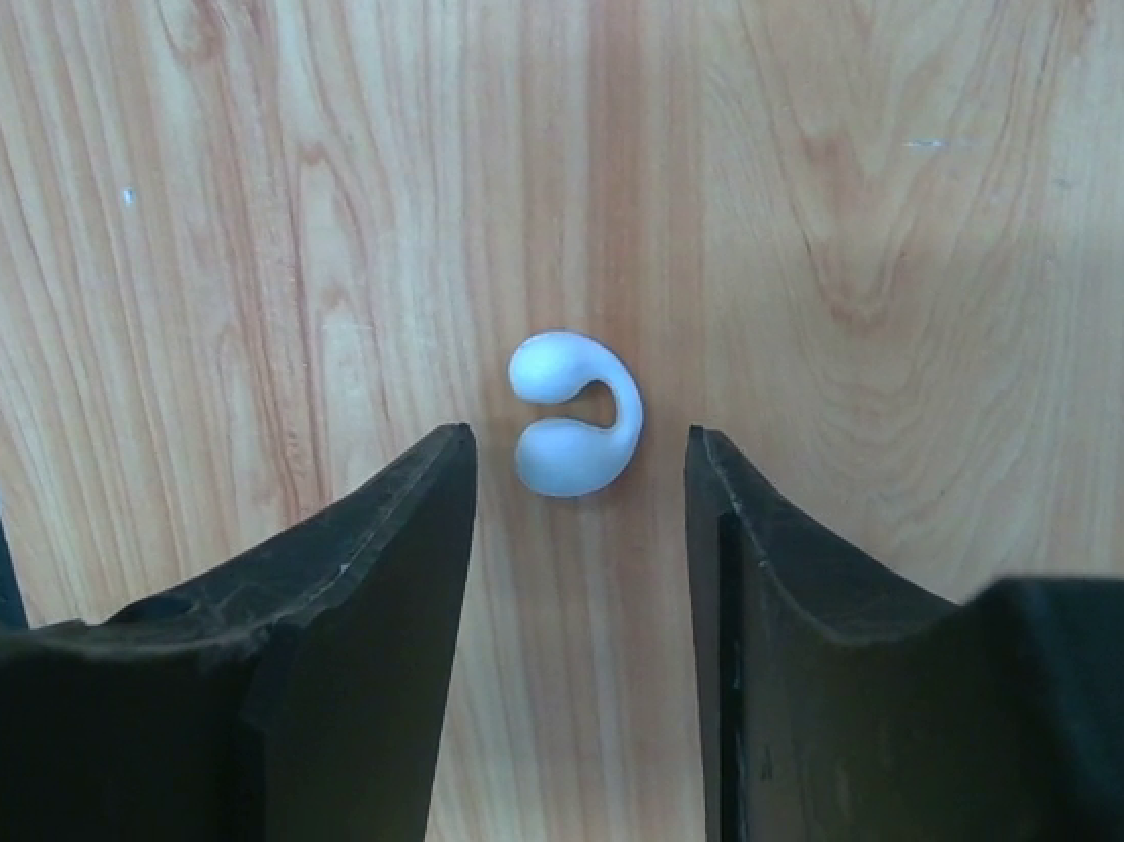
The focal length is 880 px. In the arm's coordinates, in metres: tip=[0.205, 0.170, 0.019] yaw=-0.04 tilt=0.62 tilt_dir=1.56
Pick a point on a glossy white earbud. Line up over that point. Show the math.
Glossy white earbud: pixel (572, 454)
Where the gripper would land: (569, 446)
Gap right in the image ~ 0.000 m
Gap up in the image ~ -0.002 m
Image right, in the arm's axes = (cos(yaw), sin(yaw)) = (cos(-0.04), sin(-0.04)) = (0.999, -0.040)
Image up, in the arm's axes = (-sin(yaw), cos(yaw)) = (0.040, 0.999)
Move = gap right * image right + gap up * image up = 0.000 * (0.999, -0.040) + (-0.002) * (0.040, 0.999) = (0.000, -0.002) m
New position = tip + move = (0.205, 0.170) + (0.000, -0.002) = (0.205, 0.168) m
Distance to move = sqrt(0.000**2 + (-0.002)**2) = 0.002 m
Lined up to begin with (within 0.02 m)? 0.002 < 0.02, so yes
